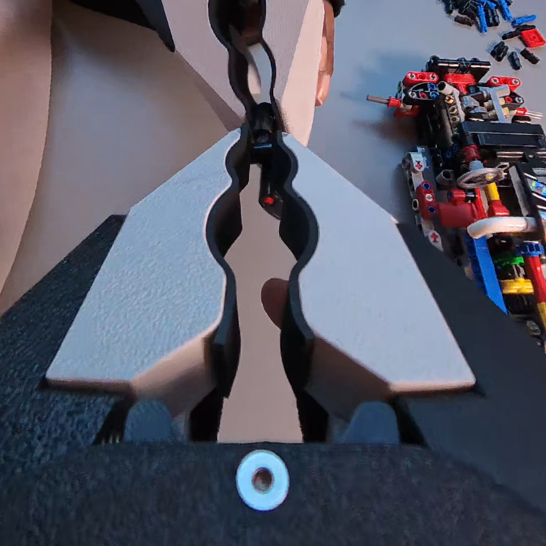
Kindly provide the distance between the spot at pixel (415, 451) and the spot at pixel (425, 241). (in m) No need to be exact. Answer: 0.05 meters
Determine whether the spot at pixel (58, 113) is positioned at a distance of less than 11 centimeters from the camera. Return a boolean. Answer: false
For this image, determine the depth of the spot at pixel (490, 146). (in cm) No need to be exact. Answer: 25 centimeters
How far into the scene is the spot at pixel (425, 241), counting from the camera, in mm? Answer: 91 millimeters
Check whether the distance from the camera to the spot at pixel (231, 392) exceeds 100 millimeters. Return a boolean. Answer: true
